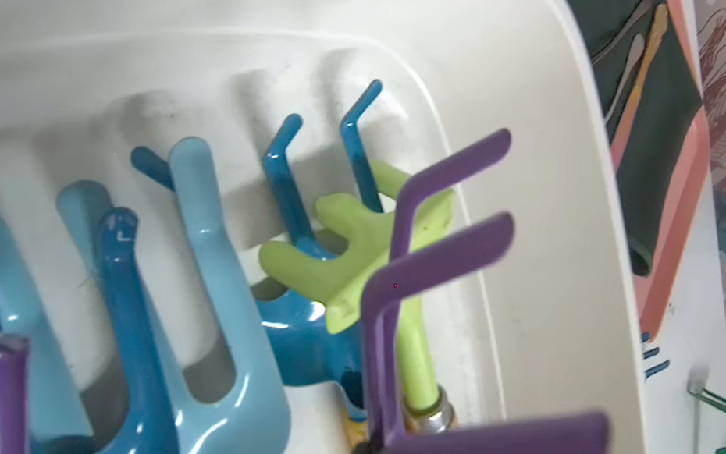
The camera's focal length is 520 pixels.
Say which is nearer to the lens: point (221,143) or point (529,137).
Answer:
point (221,143)
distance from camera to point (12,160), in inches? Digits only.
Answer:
5.4
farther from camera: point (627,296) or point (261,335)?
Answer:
point (627,296)
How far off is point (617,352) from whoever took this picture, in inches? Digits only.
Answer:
8.9
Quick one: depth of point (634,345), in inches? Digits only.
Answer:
8.7
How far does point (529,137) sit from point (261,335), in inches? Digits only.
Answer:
5.0
